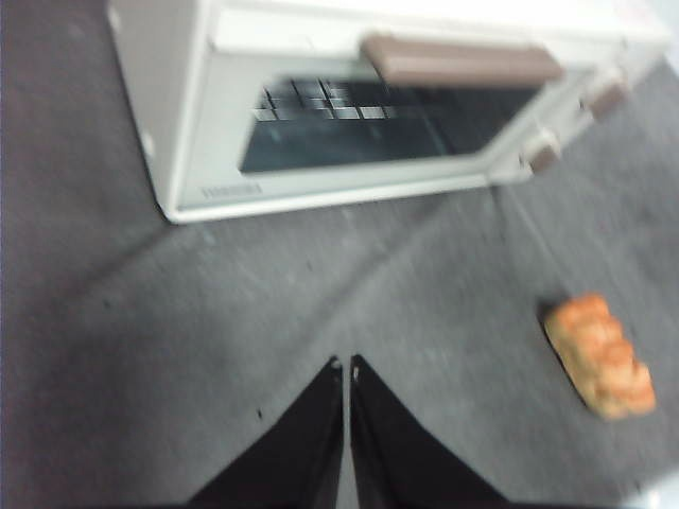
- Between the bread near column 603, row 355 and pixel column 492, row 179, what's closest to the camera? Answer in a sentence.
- Measured from the camera, the closer of the bread near column 603, row 355 and pixel column 492, row 179 is the bread near column 603, row 355.
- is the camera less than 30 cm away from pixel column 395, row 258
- no
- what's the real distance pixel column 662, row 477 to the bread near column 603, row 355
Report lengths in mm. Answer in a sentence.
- In the real scene, pixel column 662, row 477 and the bread near column 603, row 355 are separated by 126 mm, point to point.
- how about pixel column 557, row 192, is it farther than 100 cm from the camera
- no
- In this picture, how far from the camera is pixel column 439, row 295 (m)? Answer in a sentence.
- Pixel column 439, row 295 appears at a camera distance of 0.423 m.
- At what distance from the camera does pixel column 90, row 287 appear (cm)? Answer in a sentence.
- Looking through the camera, pixel column 90, row 287 is about 31.6 cm away.
